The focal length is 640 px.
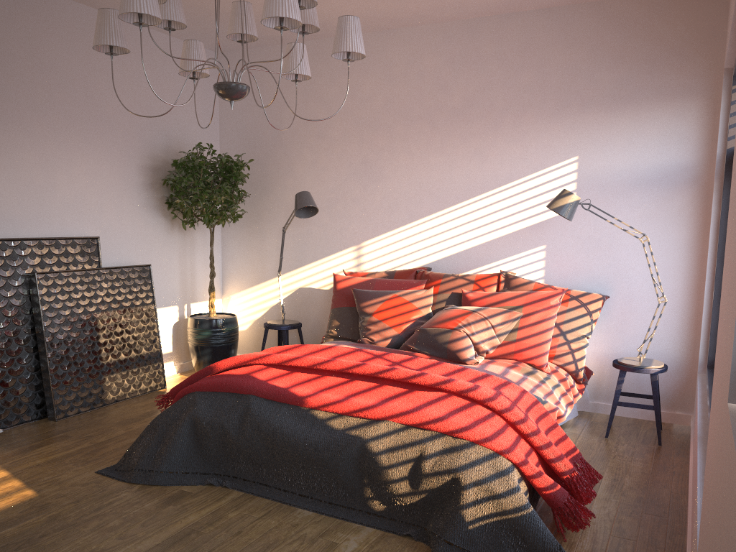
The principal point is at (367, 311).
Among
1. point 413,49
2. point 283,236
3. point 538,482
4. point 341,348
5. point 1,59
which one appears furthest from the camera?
point 283,236

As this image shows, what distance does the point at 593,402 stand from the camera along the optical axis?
4714 mm

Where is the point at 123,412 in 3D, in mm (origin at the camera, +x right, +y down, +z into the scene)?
(-1758, 727, 4573)

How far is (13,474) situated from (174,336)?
2348mm

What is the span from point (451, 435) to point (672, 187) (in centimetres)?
263

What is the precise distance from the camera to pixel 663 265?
14.5 feet

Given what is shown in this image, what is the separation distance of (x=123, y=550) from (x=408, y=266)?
3249 mm

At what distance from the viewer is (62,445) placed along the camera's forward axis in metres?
3.89

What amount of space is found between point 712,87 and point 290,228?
11.3ft

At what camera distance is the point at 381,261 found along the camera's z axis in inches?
212

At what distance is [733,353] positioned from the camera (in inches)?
44.8

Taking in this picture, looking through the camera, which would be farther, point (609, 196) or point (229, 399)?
point (609, 196)

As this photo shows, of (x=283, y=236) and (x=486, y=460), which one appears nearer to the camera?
(x=486, y=460)

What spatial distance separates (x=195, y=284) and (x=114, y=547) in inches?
136

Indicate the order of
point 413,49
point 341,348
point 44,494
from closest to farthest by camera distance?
1. point 44,494
2. point 341,348
3. point 413,49

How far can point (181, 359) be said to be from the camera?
579 cm

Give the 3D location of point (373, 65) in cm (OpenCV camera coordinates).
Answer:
(4, -202, 521)

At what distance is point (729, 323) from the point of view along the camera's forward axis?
4.21ft

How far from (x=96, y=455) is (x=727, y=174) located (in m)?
4.19

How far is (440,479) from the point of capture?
2.74 metres

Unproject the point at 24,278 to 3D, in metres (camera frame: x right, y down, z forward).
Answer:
(-2.30, -0.22, 4.26)

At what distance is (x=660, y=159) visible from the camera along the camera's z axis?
4.34m

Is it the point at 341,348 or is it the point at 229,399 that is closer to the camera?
the point at 229,399
